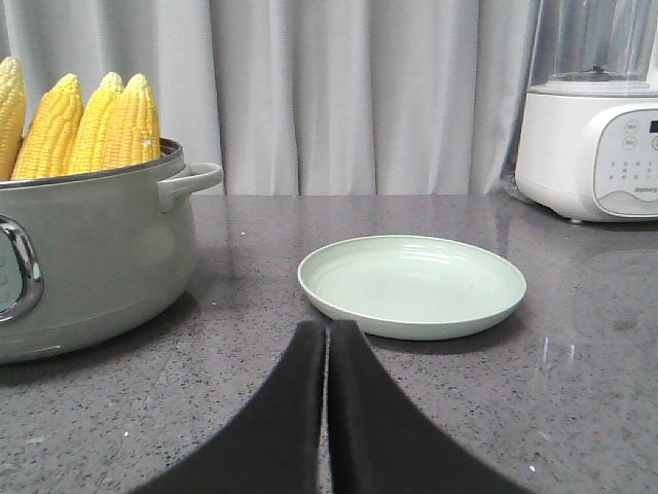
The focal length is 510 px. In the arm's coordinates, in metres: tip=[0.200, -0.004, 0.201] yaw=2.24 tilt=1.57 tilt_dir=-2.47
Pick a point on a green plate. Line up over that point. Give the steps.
Green plate: pixel (407, 287)
Going straight down, the gripper lands: below the picture
Error right in the picture ≈ 0.076 m
Error up in the picture ≈ 0.323 m
Picture right, in the arm's axes = (cos(yaw), sin(yaw)) = (cos(2.24), sin(2.24)) = (-0.620, 0.784)
Picture up, in the arm's axes = (-sin(yaw), cos(yaw)) = (-0.784, -0.620)
Move = error right · picture right + error up · picture up = 0.076 · (-0.620, 0.784) + 0.323 · (-0.784, -0.620) = (-0.300, -0.141) m
New position = tip + move = (0.200, -0.004) + (-0.300, -0.141) = (-0.100, -0.145) m
Distance to move = √((-0.300)² + (-0.141)²) = 0.331 m
Lined up before the move (within 0.02 m)? 0.331 ≥ 0.02, so no
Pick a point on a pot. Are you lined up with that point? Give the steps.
Pot: pixel (99, 244)
Going straight down, the gripper lands: below the picture
Error right in the picture ≈ -0.153 m
Error up in the picture ≈ 0.221 m
Picture right, in the arm's axes = (cos(yaw), sin(yaw)) = (cos(2.24), sin(2.24)) = (-0.620, 0.784)
Picture up, in the arm's axes = (-sin(yaw), cos(yaw)) = (-0.784, -0.620)
Move = error right · picture right + error up · picture up = -0.153 · (-0.620, 0.784) + 0.221 · (-0.784, -0.620) = (-0.078, -0.257) m
New position = tip + move = (0.200, -0.004) + (-0.078, -0.257) = (0.122, -0.261) m
Distance to move = √((-0.078)² + (-0.257)²) = 0.269 m
Lined up (within 0.02 m)? 0.269 ≥ 0.02, so no
